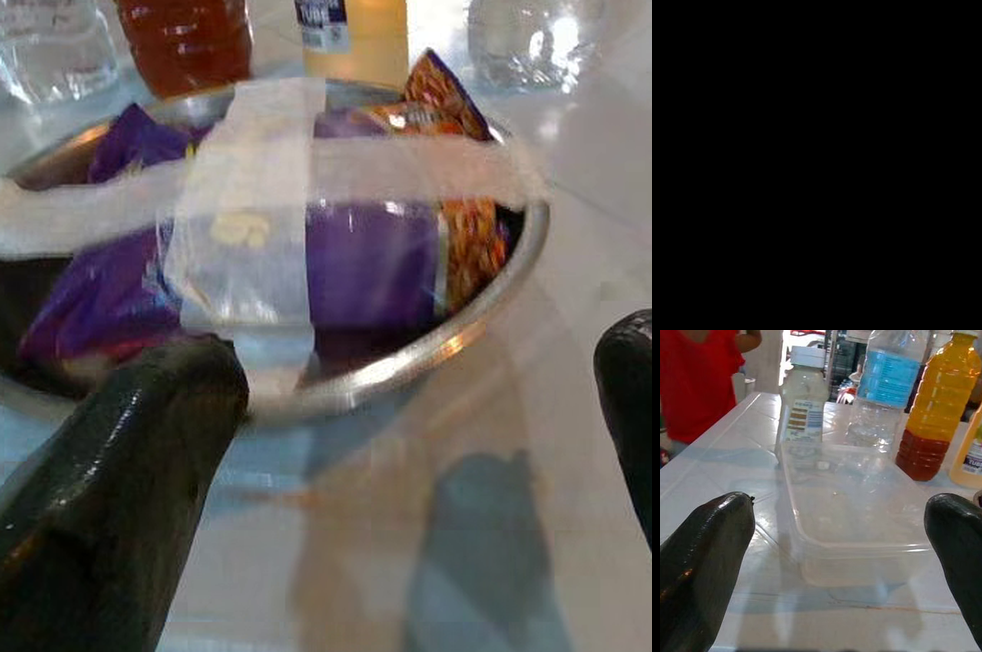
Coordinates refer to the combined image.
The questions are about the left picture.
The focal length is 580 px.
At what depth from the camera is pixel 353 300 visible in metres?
0.132

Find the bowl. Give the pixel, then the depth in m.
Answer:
(488, 302), 0.120 m

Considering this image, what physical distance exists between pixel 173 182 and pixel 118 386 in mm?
96

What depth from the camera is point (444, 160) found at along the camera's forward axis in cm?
15.0

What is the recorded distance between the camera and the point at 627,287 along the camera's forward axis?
6.38 inches

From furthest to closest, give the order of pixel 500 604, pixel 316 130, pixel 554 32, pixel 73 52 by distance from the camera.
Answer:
1. pixel 73 52
2. pixel 554 32
3. pixel 316 130
4. pixel 500 604

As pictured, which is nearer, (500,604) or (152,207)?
(500,604)

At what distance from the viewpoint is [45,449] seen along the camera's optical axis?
0.068 m

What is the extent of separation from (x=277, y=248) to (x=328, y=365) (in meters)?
0.029

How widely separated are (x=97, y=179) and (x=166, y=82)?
12.7cm

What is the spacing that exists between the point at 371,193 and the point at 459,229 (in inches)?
0.90

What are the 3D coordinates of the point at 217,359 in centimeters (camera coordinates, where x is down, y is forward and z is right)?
(0.5, 9.3, -1.7)

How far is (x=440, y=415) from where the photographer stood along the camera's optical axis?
13.7 cm

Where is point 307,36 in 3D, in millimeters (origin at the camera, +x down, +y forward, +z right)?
(-128, 254, -8)

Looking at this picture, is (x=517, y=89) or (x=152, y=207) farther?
(x=517, y=89)

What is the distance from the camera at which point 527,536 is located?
114 millimetres

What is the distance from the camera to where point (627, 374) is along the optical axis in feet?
0.274

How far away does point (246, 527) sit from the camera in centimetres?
12.3
